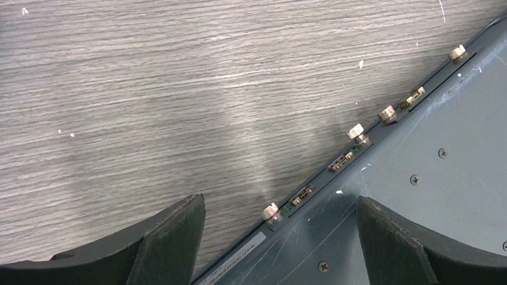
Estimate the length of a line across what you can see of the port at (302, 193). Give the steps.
Real size: about 1.5 cm
Edge pixels: (291, 204), (312, 186)
Apparent size = sqrt((312 - 291)^2 + (204 - 186)^2) = 28 px
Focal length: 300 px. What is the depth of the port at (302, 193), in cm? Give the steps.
Distance from the camera = focal length * real size / apparent size = 300 * 1.5 / 28 = 16.1 cm
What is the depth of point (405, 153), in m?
0.164
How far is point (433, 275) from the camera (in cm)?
7.3
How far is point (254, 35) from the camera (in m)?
0.191
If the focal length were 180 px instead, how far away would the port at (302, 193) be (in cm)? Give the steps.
Distance from the camera = focal length * real size / apparent size = 180 * 1.5 / 28 = 9.6 cm
